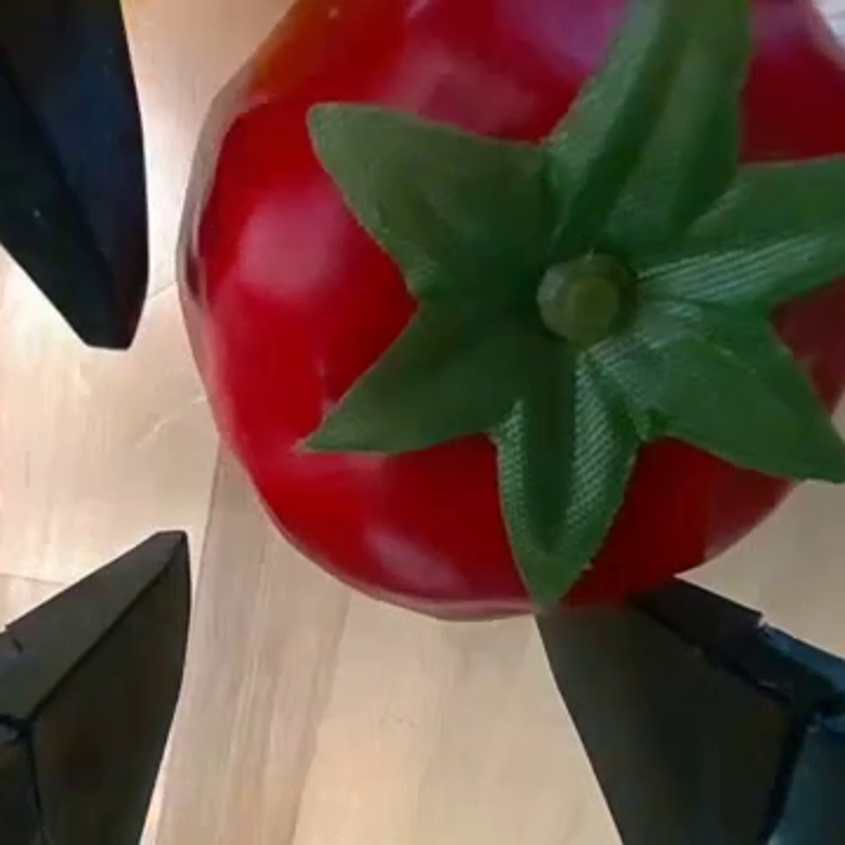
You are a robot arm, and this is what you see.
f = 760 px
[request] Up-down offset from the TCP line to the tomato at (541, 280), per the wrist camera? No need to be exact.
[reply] up: 5 cm
